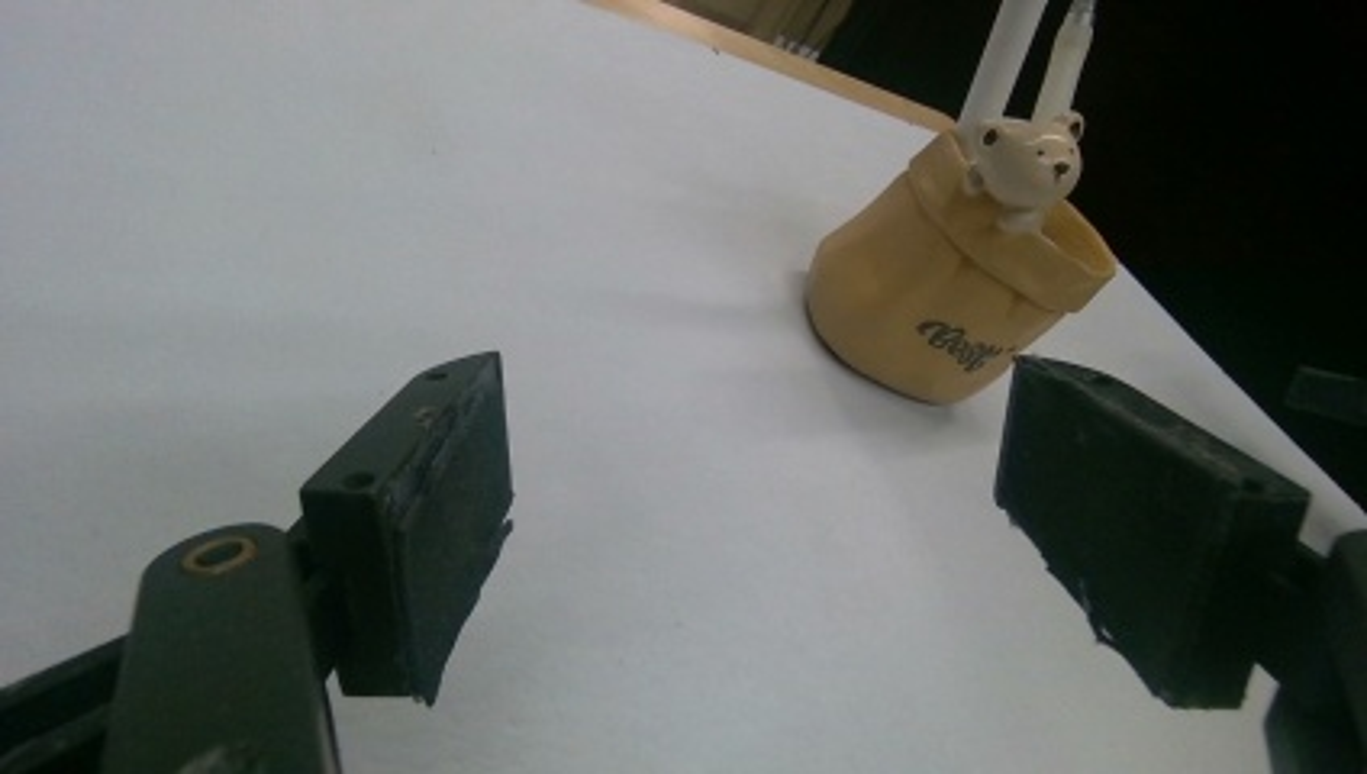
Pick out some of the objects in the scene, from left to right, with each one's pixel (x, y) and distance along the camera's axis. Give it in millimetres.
- tan pen holder: [923, 295]; 232 mm
- white pen: [1013, 53]; 225 mm
- white pen: [1075, 37]; 243 mm

